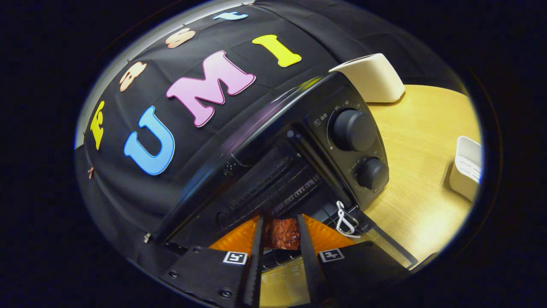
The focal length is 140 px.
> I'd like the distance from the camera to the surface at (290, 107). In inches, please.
3.1 in
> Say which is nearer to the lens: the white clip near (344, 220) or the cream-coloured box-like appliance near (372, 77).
the white clip
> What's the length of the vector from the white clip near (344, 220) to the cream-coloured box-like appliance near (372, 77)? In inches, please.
14.6 in
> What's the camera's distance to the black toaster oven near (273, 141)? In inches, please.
3.3 in
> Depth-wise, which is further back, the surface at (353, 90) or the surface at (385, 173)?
the surface at (385, 173)
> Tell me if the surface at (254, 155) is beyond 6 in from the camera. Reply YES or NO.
NO
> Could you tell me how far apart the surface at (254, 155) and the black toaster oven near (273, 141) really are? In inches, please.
0.6 in
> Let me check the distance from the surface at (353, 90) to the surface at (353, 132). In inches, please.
1.7 in
